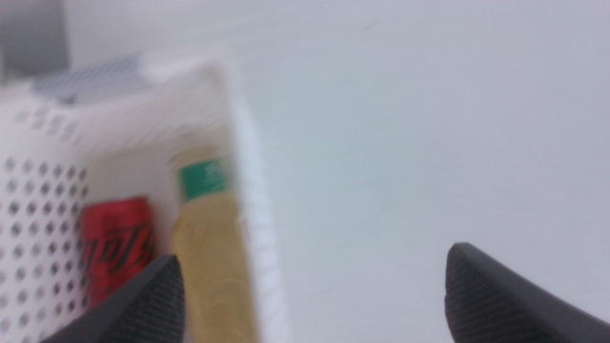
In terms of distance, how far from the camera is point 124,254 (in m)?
0.345

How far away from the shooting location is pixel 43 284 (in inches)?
12.51

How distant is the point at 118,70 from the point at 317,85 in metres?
0.186

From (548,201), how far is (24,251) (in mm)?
406

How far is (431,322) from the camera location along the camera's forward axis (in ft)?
1.191

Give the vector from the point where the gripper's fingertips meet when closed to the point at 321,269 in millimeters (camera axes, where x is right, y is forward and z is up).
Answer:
(11, 262, -55)

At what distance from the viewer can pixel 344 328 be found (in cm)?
37.2

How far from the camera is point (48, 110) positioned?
30.9 centimetres

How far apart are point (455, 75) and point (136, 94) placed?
267 mm

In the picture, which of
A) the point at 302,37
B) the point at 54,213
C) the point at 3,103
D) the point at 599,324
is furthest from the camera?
the point at 302,37

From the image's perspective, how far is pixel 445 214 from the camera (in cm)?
37.2

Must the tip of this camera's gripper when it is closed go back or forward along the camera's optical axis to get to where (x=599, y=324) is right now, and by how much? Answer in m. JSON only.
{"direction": "back", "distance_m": 0.043}

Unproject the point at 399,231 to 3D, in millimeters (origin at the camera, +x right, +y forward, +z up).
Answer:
(82, 376, -52)

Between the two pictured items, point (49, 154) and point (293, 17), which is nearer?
point (49, 154)

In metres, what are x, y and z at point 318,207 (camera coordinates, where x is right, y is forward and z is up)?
(0.012, 0.389, -0.032)

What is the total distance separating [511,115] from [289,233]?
0.220 m

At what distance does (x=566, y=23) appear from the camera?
0.379 metres

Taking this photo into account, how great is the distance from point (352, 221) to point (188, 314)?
0.156 meters

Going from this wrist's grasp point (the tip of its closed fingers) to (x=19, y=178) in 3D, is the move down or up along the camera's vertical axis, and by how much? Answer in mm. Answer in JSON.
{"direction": "up", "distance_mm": 26}

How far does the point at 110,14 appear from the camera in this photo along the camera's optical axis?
440mm

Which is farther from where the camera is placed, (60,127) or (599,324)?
(60,127)

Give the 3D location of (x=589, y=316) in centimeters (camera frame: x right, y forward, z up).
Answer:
(5.3, 8.0, -2.7)

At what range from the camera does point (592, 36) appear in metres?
0.375

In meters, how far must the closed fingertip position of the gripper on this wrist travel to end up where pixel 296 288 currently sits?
0.272

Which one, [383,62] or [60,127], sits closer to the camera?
[60,127]

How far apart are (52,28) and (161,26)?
123 millimetres

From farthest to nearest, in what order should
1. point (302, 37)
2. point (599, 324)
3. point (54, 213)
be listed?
point (302, 37) → point (54, 213) → point (599, 324)
